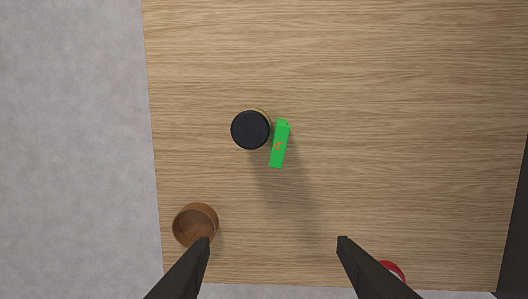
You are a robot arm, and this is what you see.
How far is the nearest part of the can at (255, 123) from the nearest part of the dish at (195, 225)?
18 cm

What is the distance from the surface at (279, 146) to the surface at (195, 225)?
32 cm

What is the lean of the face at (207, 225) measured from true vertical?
90°

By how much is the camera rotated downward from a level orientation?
79°

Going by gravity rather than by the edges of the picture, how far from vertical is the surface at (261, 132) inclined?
90°

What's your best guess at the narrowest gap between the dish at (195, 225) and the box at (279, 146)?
19 cm

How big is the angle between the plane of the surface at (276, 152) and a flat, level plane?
0°

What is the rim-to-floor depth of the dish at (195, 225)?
3 cm

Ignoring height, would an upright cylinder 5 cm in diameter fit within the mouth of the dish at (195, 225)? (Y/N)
Y

